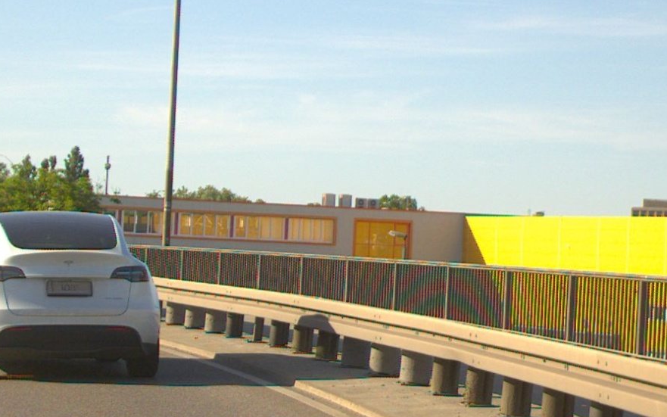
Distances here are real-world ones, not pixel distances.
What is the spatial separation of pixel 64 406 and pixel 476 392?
11.5 ft

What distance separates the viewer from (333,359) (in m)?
26.6

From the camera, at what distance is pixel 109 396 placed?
2211cm

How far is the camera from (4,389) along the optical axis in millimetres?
22997

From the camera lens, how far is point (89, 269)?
78.4 ft

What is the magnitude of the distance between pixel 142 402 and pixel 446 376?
318cm

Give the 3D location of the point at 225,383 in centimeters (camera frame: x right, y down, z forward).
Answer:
(-101, 161, 2413)

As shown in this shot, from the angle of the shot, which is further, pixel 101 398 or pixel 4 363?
pixel 4 363

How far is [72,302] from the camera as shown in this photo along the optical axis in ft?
78.2

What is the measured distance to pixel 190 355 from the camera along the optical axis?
2826 cm

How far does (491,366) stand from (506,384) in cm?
18

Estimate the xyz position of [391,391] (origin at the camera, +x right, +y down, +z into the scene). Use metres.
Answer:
(0.50, 1.56, 22.14)

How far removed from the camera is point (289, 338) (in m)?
30.5

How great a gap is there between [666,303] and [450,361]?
321cm

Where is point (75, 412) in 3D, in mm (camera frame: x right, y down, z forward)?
(-2016, 1576, 20207)

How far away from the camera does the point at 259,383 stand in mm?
24105

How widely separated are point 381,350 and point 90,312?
3.31 metres

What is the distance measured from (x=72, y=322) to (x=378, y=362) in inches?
137

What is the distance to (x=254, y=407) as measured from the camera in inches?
834
